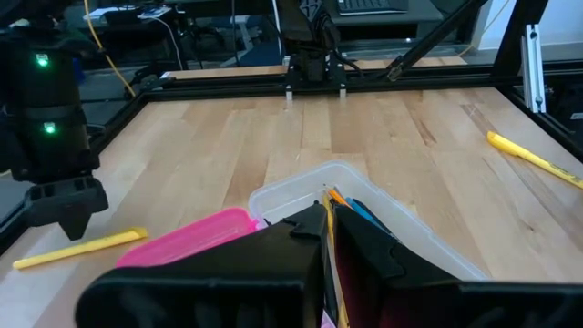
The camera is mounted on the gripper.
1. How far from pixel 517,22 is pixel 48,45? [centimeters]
Roughly 66.4 cm.
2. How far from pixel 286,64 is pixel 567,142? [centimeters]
Roughly 56.4 cm.
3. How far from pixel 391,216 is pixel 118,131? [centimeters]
Roughly 49.9 cm.
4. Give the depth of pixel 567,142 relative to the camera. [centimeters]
Its depth is about 42.2 cm.
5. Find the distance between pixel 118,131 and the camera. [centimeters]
54.1 cm.
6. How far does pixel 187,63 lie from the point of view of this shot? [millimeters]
2117 mm, roughly.
